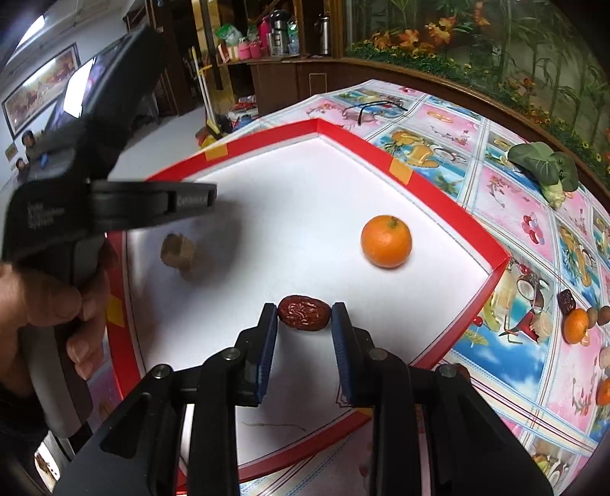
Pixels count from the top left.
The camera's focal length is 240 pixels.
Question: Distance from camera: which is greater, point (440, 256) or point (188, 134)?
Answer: Point (188, 134).

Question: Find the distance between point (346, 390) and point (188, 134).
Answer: 2.823m.

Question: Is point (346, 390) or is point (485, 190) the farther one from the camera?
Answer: Point (485, 190).

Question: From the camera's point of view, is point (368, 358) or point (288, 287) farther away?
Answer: Point (288, 287).

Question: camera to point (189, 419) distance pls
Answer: 0.092m.

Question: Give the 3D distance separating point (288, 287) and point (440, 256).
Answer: 0.116m.

